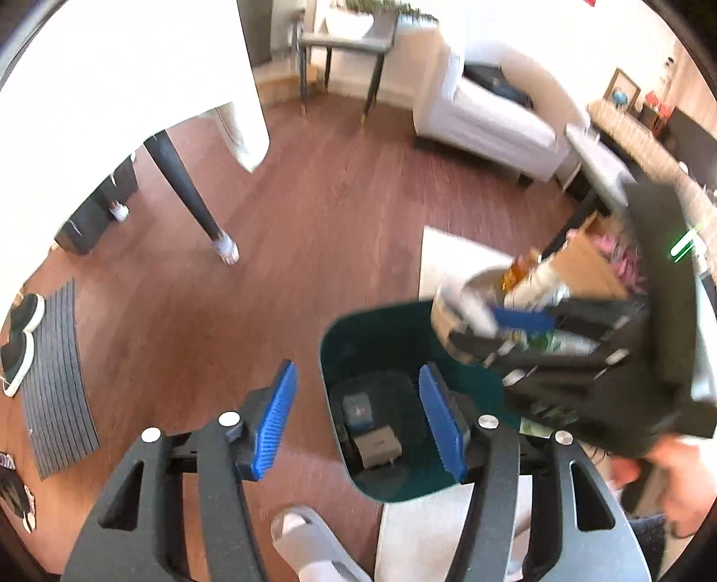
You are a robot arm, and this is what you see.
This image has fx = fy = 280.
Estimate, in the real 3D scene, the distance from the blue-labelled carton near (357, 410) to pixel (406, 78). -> About 1.654 m, straight-line.
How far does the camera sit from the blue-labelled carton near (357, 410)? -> Roughly 0.499 m.
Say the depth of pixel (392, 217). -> It's about 0.817 m away.
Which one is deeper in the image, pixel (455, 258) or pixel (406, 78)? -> Pixel (406, 78) is more distant.
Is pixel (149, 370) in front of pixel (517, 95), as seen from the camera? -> Yes
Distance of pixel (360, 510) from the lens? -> It's about 0.418 m away.
